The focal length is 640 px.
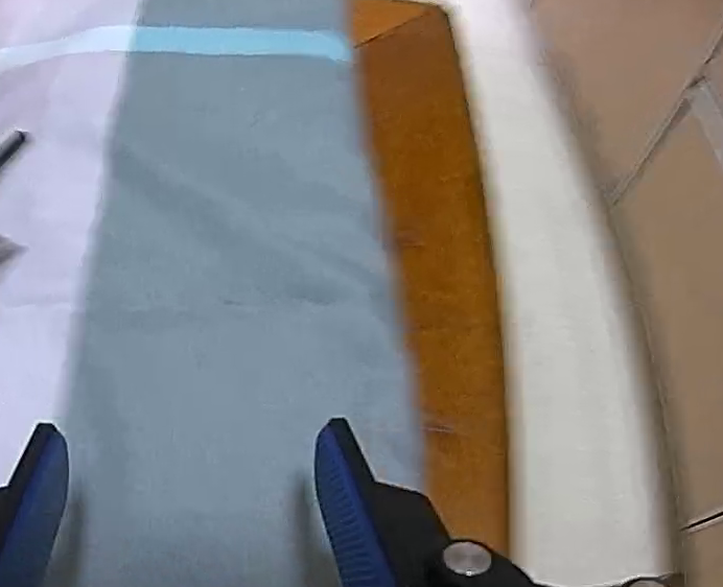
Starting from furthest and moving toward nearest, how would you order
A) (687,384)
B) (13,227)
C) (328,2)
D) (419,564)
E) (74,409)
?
(687,384) > (328,2) > (13,227) > (74,409) > (419,564)

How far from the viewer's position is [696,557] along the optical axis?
22.35 inches

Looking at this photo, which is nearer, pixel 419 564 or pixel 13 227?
pixel 419 564

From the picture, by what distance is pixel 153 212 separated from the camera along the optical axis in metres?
0.19

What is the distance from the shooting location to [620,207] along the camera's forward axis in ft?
2.56

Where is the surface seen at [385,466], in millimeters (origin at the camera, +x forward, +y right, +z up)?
(158, 7, -43)

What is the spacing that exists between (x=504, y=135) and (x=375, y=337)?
29.74 inches

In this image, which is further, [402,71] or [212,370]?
[402,71]

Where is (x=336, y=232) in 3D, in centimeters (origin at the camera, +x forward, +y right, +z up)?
(19.1, -0.7, 1.8)

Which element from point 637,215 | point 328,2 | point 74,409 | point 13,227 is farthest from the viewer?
point 637,215

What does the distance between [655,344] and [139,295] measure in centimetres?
66.9

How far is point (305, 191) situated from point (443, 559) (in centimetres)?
13.6

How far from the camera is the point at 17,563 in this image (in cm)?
7.7

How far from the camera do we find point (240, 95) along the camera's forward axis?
0.698 ft

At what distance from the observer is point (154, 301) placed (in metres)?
0.17

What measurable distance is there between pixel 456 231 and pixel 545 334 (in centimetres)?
54.1

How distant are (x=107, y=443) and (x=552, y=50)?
38.40 inches

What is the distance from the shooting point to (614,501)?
2.092 feet

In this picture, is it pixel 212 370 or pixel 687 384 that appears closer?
pixel 212 370

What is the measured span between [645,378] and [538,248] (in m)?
0.21

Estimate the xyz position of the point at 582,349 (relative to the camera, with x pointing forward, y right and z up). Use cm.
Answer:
(72.1, 26.1, -6.4)

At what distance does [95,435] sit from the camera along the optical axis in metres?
0.15

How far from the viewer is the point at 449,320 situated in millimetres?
197
